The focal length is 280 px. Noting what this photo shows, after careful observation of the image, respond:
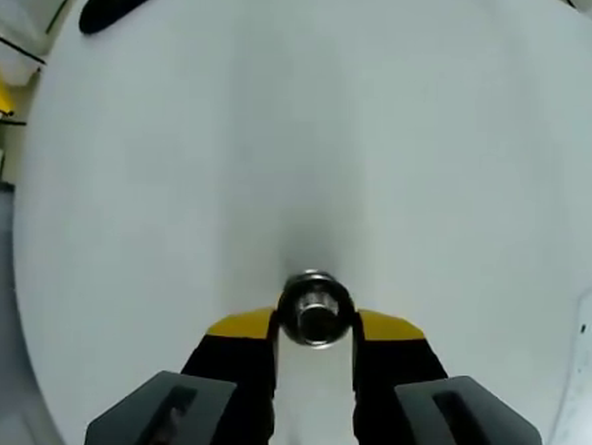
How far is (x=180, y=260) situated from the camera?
17.5cm

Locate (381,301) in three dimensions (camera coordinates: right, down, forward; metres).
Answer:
(0.054, 0.052, 0.171)

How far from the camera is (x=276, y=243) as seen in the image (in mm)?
175

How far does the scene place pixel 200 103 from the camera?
18.4 cm

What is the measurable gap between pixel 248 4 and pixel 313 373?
0.971 ft

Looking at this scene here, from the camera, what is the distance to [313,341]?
111mm

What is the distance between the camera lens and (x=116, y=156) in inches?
7.17

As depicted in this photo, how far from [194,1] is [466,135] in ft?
0.885

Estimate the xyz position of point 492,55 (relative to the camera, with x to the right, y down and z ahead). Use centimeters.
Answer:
(19.1, -15.5, 18.7)

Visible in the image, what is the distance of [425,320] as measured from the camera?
0.555ft

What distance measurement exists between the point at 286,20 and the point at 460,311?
0.263 metres

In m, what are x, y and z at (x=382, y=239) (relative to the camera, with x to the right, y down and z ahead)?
(0.055, 0.011, 0.175)

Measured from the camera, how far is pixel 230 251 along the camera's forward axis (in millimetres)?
175

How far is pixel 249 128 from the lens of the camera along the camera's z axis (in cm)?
18.2

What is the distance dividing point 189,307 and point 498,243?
22.4 cm

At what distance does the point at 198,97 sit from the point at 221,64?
0.107 ft

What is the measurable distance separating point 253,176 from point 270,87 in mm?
67

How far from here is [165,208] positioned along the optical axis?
17.8 centimetres
